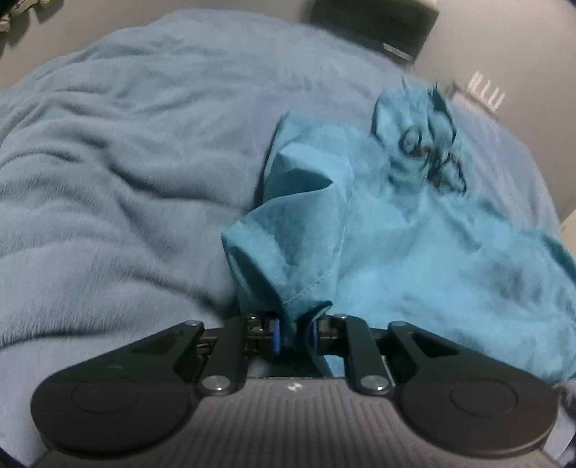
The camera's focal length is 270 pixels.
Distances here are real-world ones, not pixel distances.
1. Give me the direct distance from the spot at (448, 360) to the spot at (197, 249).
approx 202 millimeters
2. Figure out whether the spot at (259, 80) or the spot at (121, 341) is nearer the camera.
The spot at (121, 341) is the nearer one.
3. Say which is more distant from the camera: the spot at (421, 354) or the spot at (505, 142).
Probably the spot at (505, 142).
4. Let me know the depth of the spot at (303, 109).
410 millimeters.
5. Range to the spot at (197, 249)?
The camera is 218 millimeters from the spot at (197, 249).
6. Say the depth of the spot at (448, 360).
Estimated at 64 millimeters.
